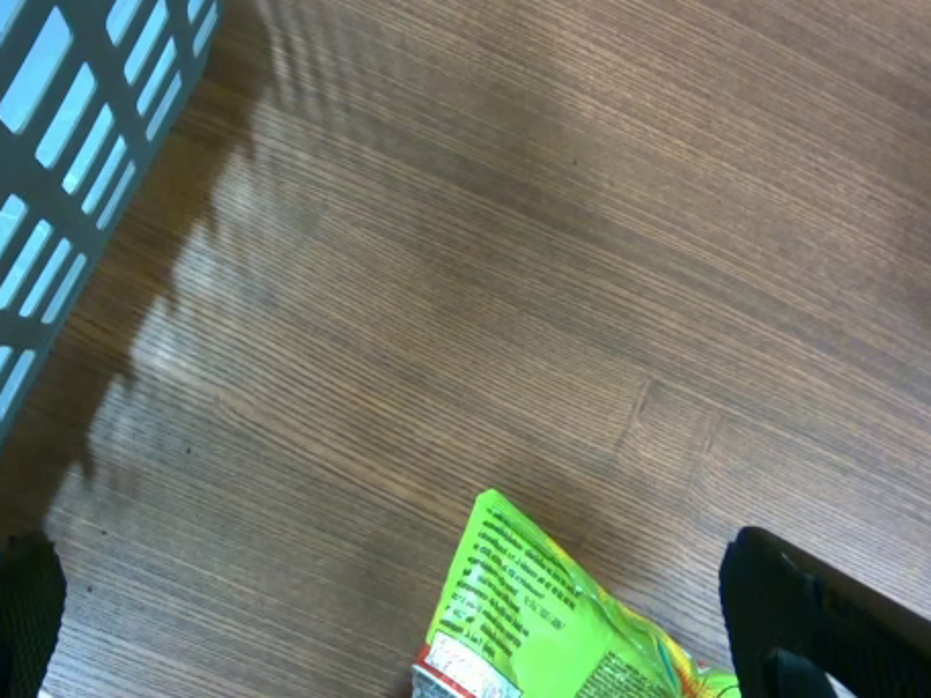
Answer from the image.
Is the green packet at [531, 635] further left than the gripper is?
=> No
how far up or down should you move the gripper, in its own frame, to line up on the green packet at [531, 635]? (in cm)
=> It's 14.1 cm down.
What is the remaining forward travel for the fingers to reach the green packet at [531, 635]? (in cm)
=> I'd say 10.4 cm.
